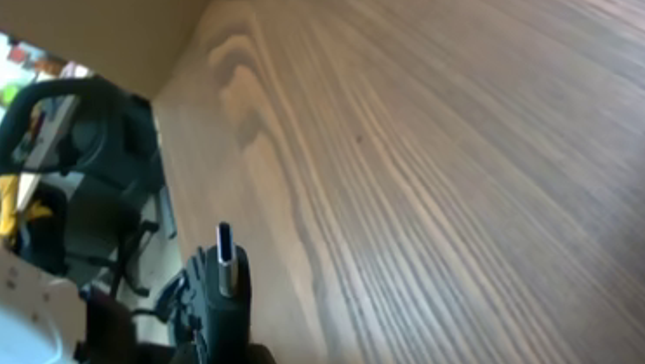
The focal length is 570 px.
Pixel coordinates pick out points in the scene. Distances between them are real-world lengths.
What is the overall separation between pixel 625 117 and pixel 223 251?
265 millimetres

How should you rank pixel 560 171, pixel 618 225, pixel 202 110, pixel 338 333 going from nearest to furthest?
1. pixel 618 225
2. pixel 560 171
3. pixel 338 333
4. pixel 202 110

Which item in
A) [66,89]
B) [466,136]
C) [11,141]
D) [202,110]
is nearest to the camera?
[466,136]

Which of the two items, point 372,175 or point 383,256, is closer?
point 383,256

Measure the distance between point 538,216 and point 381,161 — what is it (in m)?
0.128

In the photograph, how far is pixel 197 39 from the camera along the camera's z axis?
0.779 metres

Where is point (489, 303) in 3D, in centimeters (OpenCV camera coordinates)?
(8.7, 6.4, 32.1)

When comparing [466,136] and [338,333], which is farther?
[338,333]

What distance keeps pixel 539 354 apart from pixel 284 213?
0.248 m

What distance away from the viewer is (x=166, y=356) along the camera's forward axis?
1.442 feet

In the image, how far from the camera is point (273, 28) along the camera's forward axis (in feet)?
2.002

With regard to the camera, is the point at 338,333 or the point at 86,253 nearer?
the point at 338,333

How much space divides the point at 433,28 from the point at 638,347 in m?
0.242

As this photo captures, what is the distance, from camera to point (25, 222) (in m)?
1.973

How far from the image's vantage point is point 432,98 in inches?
15.70

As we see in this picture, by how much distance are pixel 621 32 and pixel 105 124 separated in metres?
1.681

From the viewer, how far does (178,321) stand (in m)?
0.489

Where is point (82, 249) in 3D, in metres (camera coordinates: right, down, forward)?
(-0.974, 0.278, 2.180)

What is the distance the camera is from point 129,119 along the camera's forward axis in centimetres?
178.6

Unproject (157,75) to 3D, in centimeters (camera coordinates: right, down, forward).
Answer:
(-24.8, -15.9, 81.6)

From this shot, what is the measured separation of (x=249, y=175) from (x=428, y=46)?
0.728 feet

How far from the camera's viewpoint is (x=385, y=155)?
41.6 centimetres

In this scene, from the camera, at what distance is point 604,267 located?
283mm
